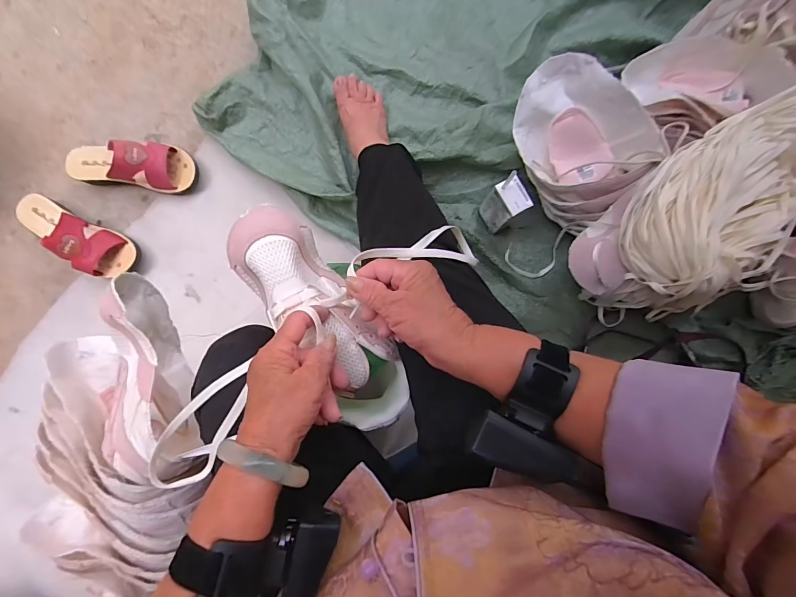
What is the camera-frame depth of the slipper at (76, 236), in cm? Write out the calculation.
Edges: (15, 209), (133, 266)
Physical span parallel to the image plane ≈ 23.5 cm
Span in pixels = √((133 − 15)² + (266 − 209)²) = 131 px
Focal length ≈ 380 px
Distance = focal length × physical span ÷ span in pixels = 380 × 23.5 ÷ 131 = 68.2 cm
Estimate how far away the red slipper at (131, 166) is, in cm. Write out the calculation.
Edges: (66, 156), (196, 176)
Physical span parallel to the image plane ≈ 23.6 cm
Span in pixels = √((196 − 66)² + (176 − 156)²) = 132 px
Distance = focal length × physical span ÷ span in pixels = 380 × 23.6 ÷ 132 = 67.9 cm
